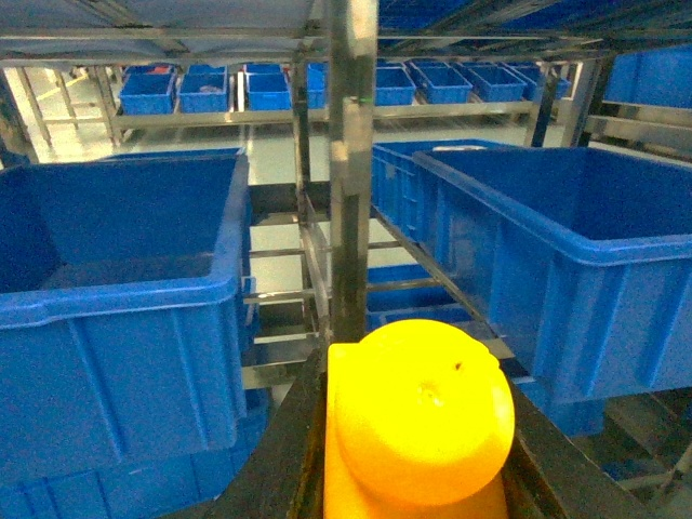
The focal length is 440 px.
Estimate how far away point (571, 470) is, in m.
0.065
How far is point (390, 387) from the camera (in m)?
0.067
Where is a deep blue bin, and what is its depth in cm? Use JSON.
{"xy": [119, 314], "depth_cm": 29.2}
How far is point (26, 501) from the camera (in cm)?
65.9
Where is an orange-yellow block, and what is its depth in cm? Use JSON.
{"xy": [423, 415], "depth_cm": 6.4}
